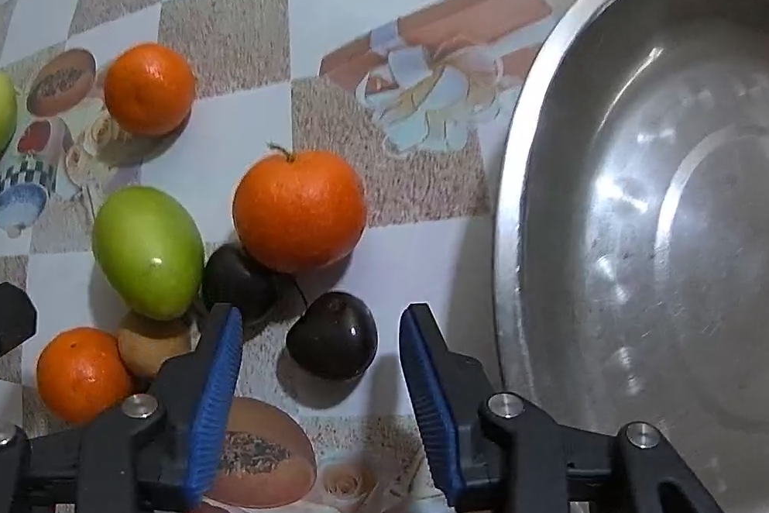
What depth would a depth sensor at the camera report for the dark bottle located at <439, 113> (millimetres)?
I'd need a view that shows the dark bottle, and this one doesn't.

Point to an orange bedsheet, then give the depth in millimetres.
This photo doesn't show any orange bedsheet.

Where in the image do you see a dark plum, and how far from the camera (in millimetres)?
<331, 334>, 130 mm

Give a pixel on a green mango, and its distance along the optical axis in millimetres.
<149, 250>, 134 mm

